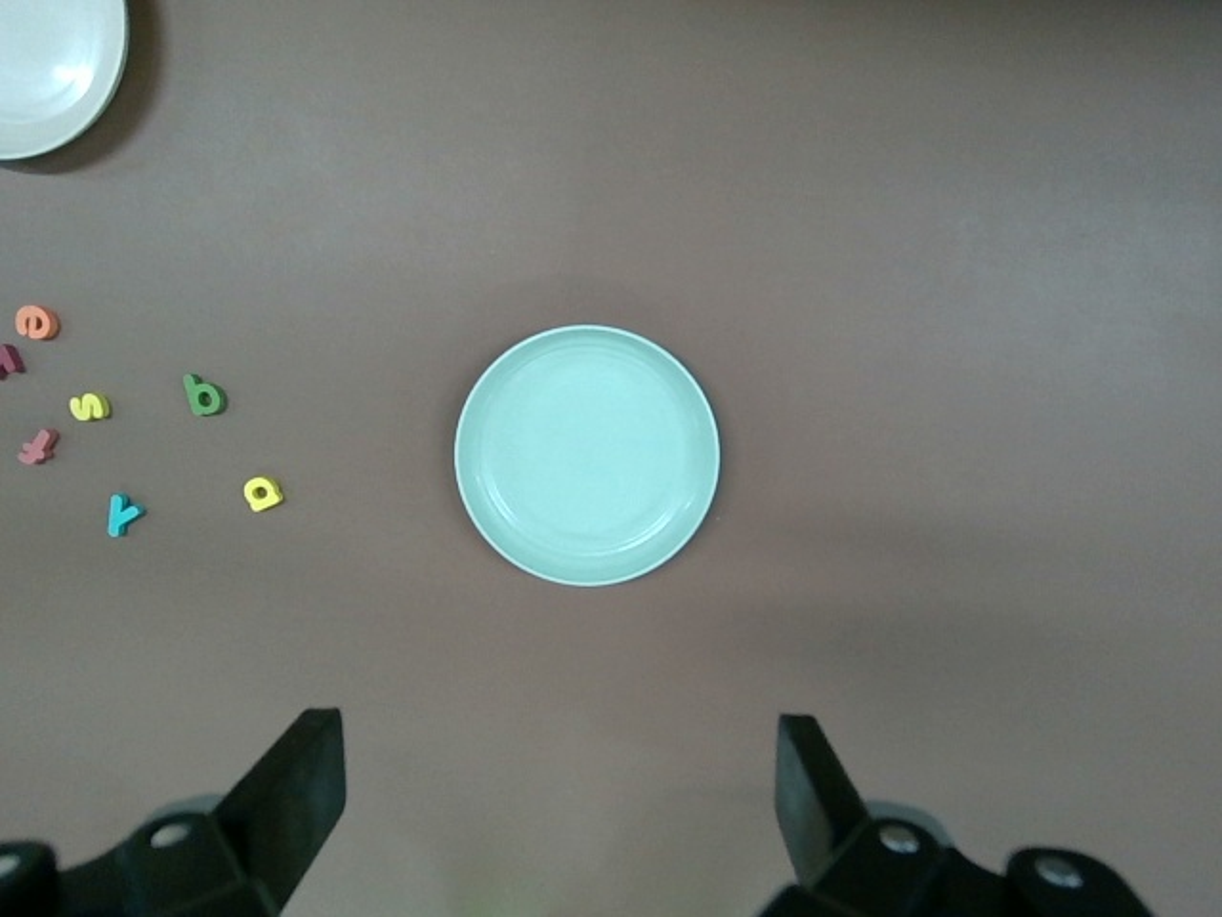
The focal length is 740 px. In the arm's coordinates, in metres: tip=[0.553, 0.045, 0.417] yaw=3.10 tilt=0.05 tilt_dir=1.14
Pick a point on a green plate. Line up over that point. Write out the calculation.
Green plate: pixel (587, 453)
Where the gripper would land: (606, 451)
Gap right in the image ≈ -0.015 m
Gap up in the image ≈ -0.002 m
Image right, in the arm's axes = (cos(yaw), sin(yaw)) = (cos(3.10), sin(3.10)) = (-0.999, 0.042)
Image up, in the arm's axes = (-sin(yaw), cos(yaw)) = (-0.042, -0.999)
Move = gap right · image right + gap up · image up = -0.015 · (-0.999, 0.042) + (-0.002) · (-0.042, -0.999) = (0.015, 0.001) m
New position = tip + move = (0.553, 0.045) + (0.015, 0.001) = (0.568, 0.046) m
Distance to move = √(0.015² + 0.001²) = 0.015 m
Already lined up (within 0.02 m)? 0.015 < 0.02, so yes
